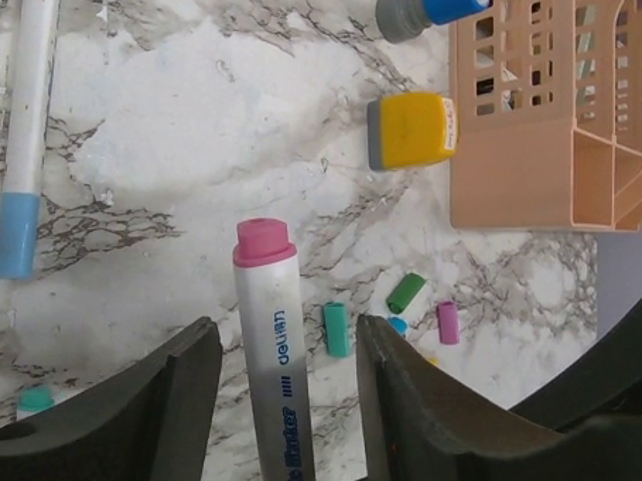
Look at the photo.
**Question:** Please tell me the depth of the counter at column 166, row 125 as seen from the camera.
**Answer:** 24.7 centimeters

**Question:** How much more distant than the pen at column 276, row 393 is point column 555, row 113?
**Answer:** 24.2 centimeters

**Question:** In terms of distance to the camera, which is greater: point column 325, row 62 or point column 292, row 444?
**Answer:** point column 325, row 62

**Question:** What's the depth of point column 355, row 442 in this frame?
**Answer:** 33.8 centimeters

